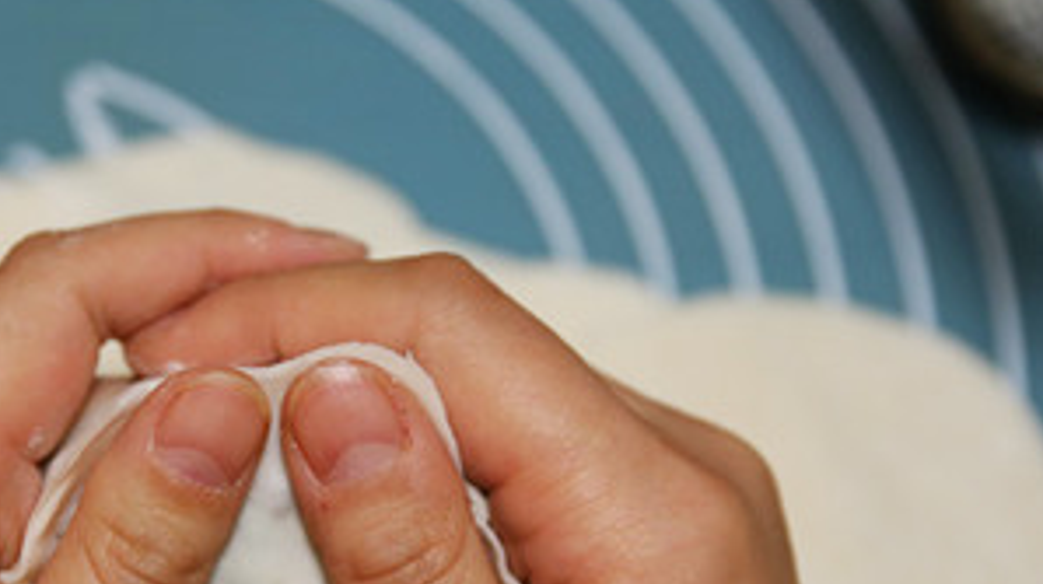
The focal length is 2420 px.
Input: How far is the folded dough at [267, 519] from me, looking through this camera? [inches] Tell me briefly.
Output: The camera sees the folded dough at [267, 519] at a depth of 14.3 inches.
